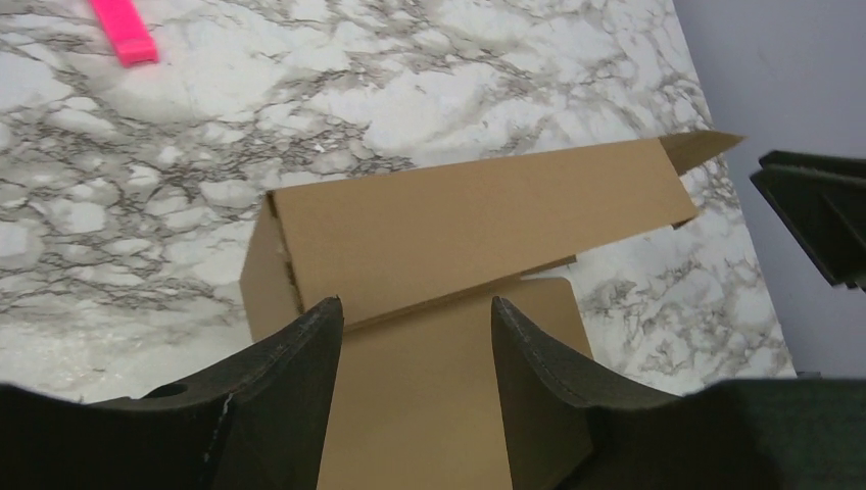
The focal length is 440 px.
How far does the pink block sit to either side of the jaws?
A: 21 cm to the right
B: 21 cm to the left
B
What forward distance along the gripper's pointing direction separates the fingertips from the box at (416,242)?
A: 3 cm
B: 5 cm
B
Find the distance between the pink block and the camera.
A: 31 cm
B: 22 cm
A
